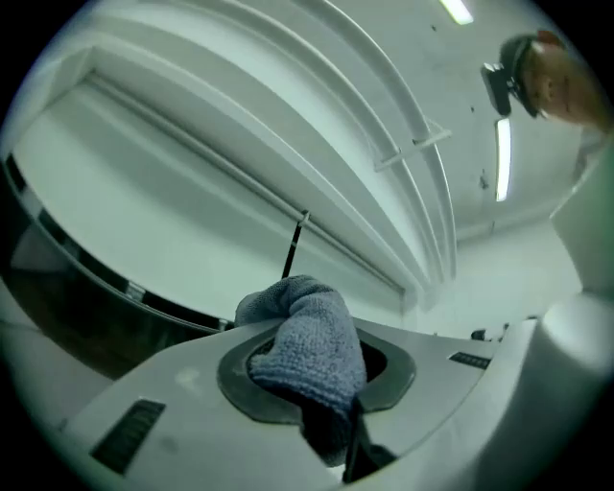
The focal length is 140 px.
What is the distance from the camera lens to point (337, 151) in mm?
656

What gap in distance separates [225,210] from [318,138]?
1.795 ft

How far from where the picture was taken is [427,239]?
41.68 inches

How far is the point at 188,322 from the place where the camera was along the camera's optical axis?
358 millimetres

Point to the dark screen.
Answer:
[68, 315]

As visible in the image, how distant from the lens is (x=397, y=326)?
138.5 centimetres

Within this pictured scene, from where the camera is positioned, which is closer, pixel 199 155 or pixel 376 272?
pixel 199 155

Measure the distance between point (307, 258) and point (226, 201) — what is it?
47.6cm

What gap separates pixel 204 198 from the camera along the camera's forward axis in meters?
0.491

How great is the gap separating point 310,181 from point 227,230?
1.338 ft

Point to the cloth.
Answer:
(312, 344)

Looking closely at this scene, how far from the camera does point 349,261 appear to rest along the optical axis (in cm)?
103.2

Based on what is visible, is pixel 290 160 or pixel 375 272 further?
pixel 375 272

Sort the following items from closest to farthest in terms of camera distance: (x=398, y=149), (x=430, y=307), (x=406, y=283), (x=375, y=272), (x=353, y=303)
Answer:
(x=398, y=149) < (x=353, y=303) < (x=375, y=272) < (x=406, y=283) < (x=430, y=307)

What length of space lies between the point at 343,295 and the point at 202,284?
77.5 cm

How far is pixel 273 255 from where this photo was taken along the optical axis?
64.4 centimetres

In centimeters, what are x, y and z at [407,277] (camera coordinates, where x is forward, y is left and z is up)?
(131.0, -101.0, -33.9)

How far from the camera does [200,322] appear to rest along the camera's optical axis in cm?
38.5

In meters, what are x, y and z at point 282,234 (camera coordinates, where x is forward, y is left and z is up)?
(0.704, 0.130, 0.051)
